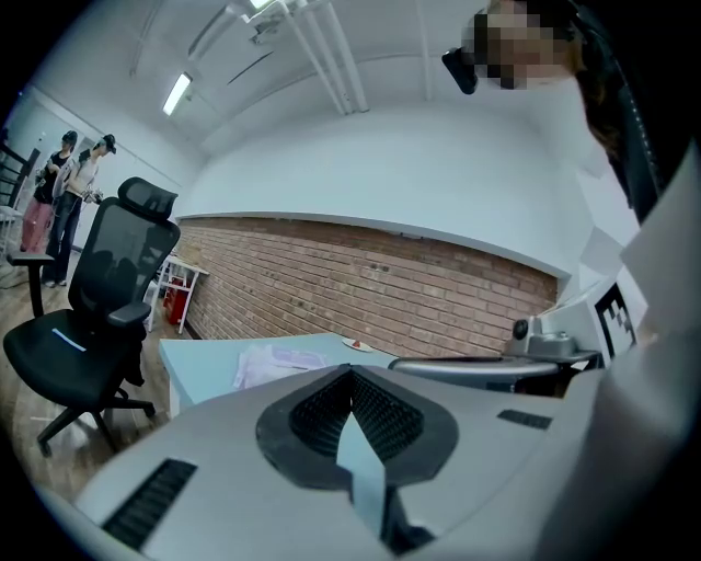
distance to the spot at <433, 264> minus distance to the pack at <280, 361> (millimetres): 632
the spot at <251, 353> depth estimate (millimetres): 234
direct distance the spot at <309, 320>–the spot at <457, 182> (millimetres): 1236
